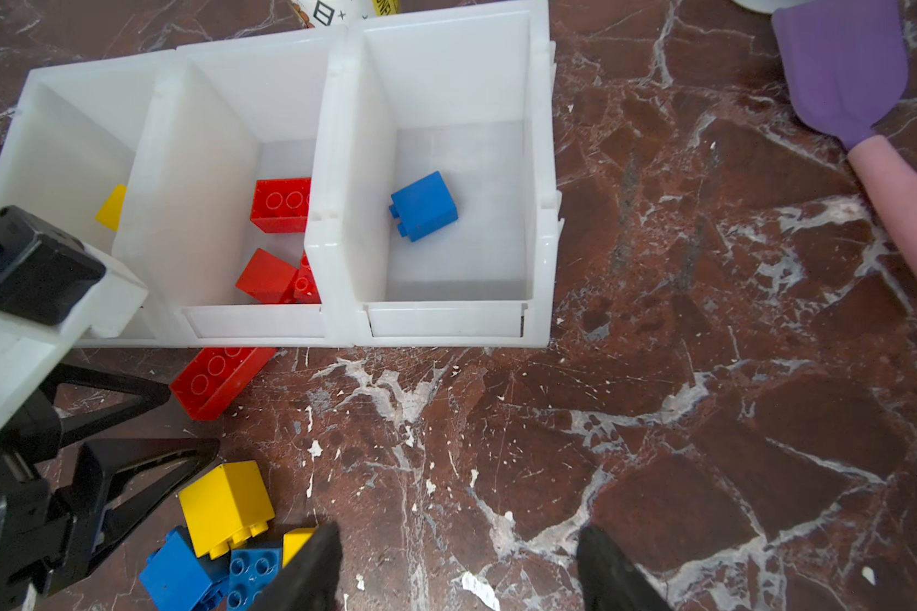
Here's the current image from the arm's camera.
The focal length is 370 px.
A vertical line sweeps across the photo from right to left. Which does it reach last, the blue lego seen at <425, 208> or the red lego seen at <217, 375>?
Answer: the red lego
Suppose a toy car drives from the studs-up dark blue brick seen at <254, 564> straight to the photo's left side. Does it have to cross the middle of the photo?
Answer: no
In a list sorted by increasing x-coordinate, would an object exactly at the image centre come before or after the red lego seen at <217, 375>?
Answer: after
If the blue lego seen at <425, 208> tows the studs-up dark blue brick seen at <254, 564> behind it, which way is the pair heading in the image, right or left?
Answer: right
